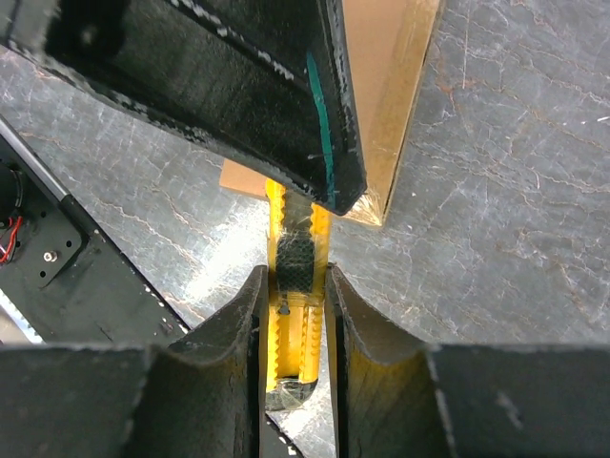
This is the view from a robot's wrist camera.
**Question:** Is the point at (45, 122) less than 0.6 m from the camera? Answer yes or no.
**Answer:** Yes.

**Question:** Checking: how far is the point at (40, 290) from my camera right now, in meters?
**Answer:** 0.355 m.

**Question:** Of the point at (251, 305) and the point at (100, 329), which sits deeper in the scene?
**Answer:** The point at (100, 329).

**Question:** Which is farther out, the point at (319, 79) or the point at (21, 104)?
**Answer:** The point at (21, 104).

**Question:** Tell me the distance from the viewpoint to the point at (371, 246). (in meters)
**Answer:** 0.304 m.

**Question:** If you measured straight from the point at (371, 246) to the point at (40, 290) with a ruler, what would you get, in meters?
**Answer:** 0.316 m.

